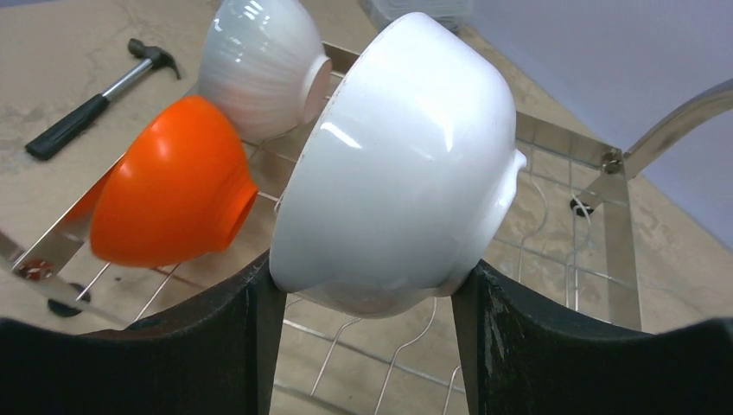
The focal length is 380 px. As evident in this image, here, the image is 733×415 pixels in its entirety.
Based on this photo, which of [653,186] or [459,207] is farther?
[653,186]

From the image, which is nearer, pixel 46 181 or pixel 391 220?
pixel 391 220

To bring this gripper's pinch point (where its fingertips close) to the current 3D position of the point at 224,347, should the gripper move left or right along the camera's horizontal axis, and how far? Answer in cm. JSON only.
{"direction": "left", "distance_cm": 3.0}

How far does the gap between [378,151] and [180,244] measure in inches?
6.47

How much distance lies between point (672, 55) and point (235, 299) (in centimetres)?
50.2

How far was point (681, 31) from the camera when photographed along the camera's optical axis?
38.1cm

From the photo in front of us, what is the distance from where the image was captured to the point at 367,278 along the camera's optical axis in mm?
101

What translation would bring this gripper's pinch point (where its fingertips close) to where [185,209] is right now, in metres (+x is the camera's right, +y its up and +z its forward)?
(-0.101, 0.017, 0.054)

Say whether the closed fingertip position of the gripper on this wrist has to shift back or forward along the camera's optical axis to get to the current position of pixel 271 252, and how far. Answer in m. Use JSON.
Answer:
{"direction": "back", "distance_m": 0.046}

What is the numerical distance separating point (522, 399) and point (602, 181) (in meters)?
0.362

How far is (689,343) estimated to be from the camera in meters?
0.041

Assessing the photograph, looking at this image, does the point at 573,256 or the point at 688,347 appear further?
the point at 573,256

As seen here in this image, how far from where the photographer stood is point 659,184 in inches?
17.40

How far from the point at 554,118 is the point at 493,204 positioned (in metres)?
0.430

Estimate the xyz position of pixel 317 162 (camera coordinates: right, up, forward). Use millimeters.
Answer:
(-14, 13, 91)

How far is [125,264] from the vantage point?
0.675 feet

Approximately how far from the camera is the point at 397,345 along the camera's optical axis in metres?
0.287

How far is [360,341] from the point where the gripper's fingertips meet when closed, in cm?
15.7

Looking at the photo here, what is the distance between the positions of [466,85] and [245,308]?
81 mm

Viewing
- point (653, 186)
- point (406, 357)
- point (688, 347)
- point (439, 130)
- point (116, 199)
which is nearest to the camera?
point (688, 347)

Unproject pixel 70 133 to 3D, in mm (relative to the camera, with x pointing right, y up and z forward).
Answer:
(-270, 71, 330)

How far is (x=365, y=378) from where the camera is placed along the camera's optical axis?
27.0 centimetres

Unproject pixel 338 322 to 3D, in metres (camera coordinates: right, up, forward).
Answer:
(-0.027, -0.083, 0.289)

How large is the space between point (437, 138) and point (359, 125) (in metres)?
0.020

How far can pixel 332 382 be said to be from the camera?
0.265m

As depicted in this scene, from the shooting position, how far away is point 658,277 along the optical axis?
1.190 feet

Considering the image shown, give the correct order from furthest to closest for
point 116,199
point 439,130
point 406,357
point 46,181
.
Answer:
1. point 46,181
2. point 406,357
3. point 116,199
4. point 439,130
